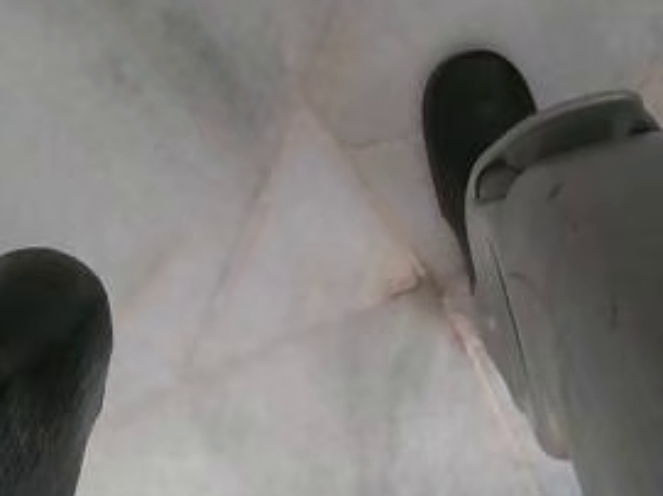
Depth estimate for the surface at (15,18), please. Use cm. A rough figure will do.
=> 57 cm
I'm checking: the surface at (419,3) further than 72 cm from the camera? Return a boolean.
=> false
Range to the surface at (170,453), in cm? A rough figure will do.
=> 63 cm
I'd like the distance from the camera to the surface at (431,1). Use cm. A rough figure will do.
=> 57 cm
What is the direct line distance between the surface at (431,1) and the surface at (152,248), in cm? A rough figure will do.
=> 22 cm
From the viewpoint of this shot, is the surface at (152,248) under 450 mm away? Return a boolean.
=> false
